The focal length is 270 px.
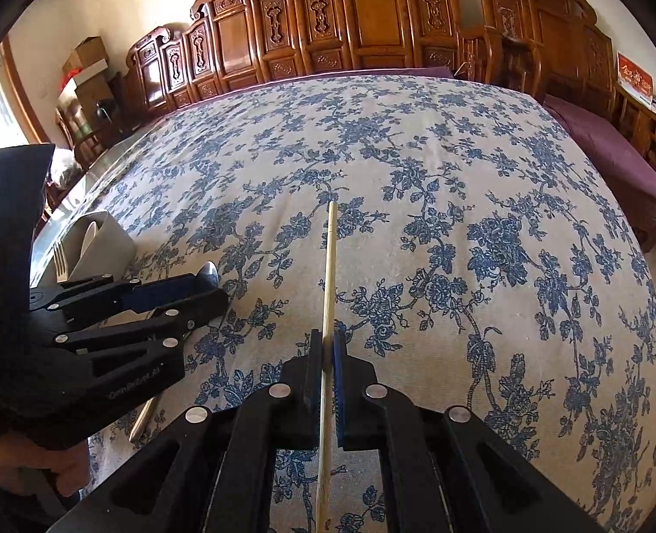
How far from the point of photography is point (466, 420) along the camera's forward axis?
0.06m

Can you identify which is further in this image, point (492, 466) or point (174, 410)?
point (174, 410)

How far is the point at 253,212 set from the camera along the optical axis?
0.23 m

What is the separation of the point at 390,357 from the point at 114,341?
0.14 metres

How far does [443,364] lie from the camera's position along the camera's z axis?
12.5 cm

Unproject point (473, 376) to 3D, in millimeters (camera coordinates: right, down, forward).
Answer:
(77, 57, 117)

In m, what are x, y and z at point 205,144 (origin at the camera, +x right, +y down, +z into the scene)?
(-0.196, -0.198, 0.367)

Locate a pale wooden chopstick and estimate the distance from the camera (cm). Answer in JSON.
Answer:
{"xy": [331, 258], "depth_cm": 15.5}

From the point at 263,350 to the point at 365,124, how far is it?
284 millimetres

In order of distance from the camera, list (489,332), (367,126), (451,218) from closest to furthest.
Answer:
(489,332) → (451,218) → (367,126)

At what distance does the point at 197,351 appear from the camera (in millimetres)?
154

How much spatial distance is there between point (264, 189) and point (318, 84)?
376 millimetres

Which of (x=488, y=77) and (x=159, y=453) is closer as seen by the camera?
(x=159, y=453)

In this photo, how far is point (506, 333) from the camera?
0.12m

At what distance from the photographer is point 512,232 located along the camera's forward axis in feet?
0.54

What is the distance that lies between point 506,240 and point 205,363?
8.75 inches

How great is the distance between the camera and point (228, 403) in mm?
131

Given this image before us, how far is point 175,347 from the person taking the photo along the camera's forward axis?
0.09 meters
